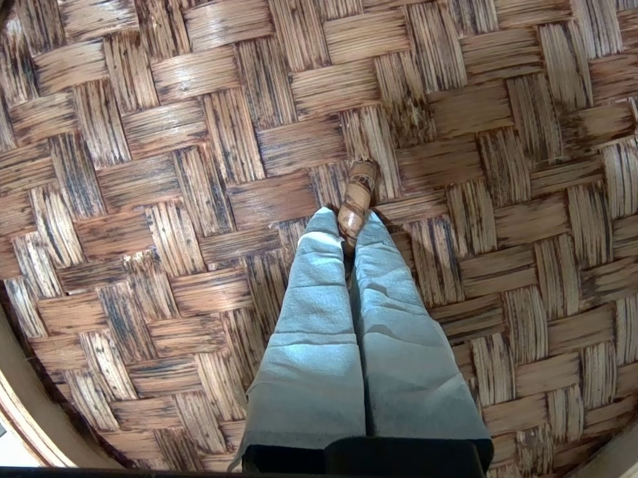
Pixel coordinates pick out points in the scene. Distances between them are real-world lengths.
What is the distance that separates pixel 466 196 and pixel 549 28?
0.178 feet

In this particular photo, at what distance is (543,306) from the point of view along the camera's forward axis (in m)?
0.147

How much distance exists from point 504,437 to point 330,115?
12.9 cm

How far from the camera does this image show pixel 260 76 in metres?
0.130

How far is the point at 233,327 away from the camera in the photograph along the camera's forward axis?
14.5cm

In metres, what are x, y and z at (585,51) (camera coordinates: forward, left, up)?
(0.131, -0.080, 0.056)

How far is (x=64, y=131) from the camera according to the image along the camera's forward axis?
133mm

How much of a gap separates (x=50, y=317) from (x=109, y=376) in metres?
0.029

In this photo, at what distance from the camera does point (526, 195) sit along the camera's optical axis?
0.455 ft

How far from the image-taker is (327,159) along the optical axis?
13.5cm

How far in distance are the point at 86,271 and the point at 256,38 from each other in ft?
0.304

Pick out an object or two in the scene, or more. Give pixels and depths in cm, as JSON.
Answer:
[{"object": "woven lid", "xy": [147, 198], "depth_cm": 13.6}, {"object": "small loop handle", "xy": [359, 189], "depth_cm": 13.3}]

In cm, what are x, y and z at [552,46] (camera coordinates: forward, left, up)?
(13.1, -7.0, 5.8)

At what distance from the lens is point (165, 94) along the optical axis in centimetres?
13.1

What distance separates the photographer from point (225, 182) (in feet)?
0.445
